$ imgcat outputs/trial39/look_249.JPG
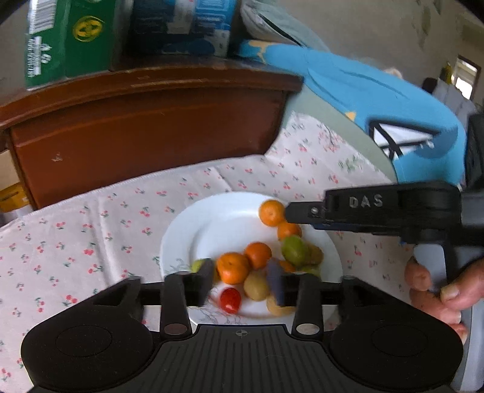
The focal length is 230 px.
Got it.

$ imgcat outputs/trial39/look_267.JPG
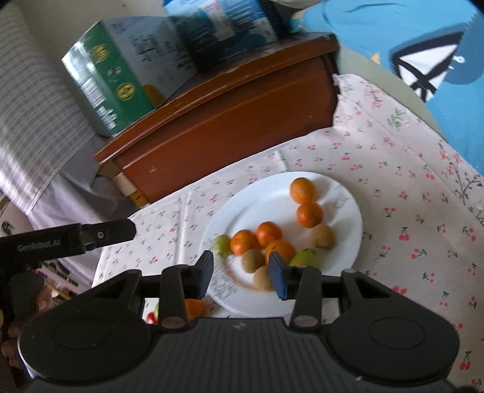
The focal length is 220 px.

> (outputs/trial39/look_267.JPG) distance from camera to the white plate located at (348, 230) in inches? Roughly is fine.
9
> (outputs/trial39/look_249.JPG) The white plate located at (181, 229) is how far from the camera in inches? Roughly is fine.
10
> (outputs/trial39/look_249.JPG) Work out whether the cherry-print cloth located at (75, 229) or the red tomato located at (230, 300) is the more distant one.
cherry-print cloth
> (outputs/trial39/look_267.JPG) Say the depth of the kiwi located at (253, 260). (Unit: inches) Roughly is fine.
9
